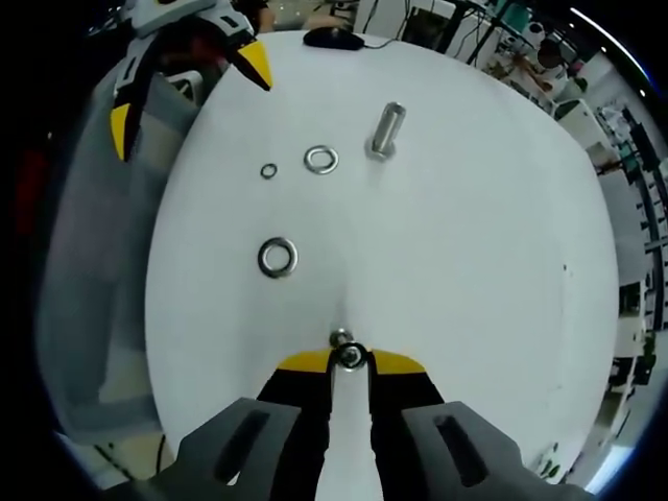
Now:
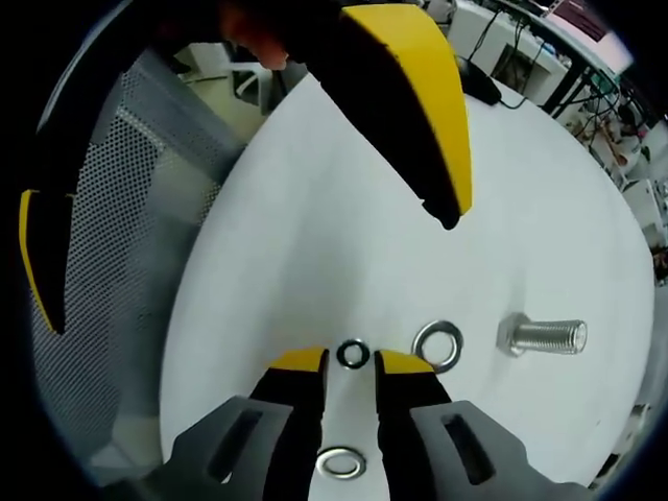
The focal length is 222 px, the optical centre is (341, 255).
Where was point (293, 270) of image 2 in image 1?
[233, 147]
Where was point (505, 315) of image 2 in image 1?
[369, 141]
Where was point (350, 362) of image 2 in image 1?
[268, 177]
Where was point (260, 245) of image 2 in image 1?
[214, 144]
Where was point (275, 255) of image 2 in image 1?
[223, 144]
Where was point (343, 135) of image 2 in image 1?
[254, 88]
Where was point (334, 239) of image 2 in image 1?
[253, 128]
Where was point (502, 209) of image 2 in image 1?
[356, 96]
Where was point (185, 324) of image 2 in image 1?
[170, 201]
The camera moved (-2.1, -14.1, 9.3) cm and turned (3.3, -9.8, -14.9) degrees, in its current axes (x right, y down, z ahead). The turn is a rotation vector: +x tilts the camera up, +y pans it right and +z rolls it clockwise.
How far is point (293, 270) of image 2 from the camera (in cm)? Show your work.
Same point in image 1: (233, 147)
Lens distortion: too large to triangulate
Depth by eye ≈ 13.6 cm
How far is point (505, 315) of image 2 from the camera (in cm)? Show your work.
Same point in image 1: (369, 141)
Lens distortion: too large to triangulate
Depth by eye ≈ 12.5 cm
